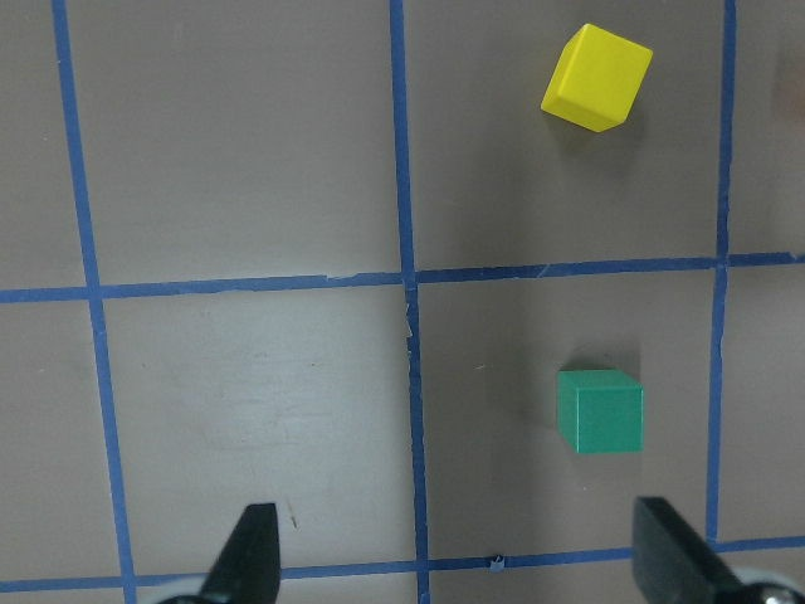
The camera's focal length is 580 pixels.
> Scanning this photo from bottom to top, which of the green block seen at (599, 402) or the yellow block seen at (596, 81) do you reach last?
The yellow block.
> If this image were split down the middle into two tiles, which tile would lack the green block seen at (599, 402), left or right?
Left.
